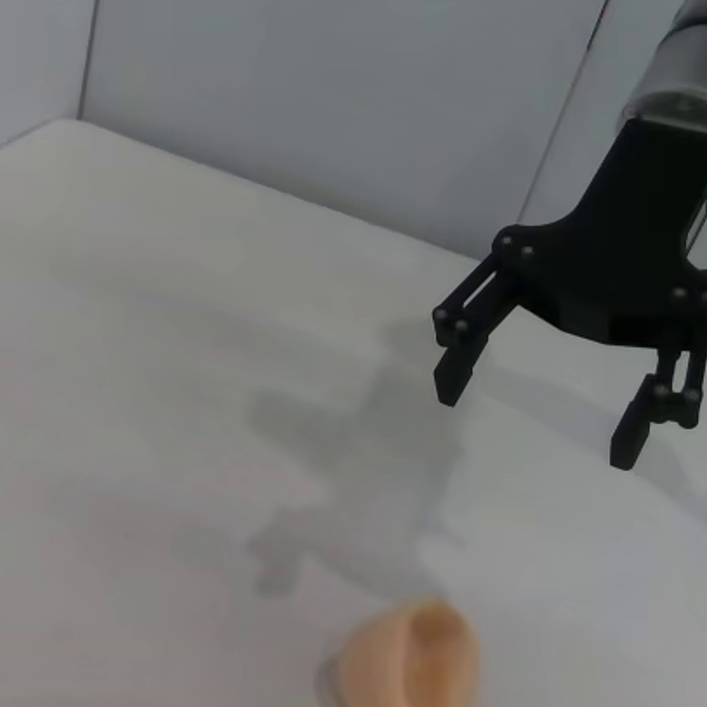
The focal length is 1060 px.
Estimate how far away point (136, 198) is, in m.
0.792
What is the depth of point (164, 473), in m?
0.529
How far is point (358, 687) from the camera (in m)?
0.423
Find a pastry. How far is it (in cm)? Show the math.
Position in the image: (407, 676)
Endpoints: (346, 640), (472, 703)
Span in pixels = sqrt((472 - 346)**2 + (703 - 640)**2) = 141 px
Real span ~ 5.7 cm
Depth = focal length * real span / span in pixels = 1060 * 5.7 / 141 = 42.9 cm
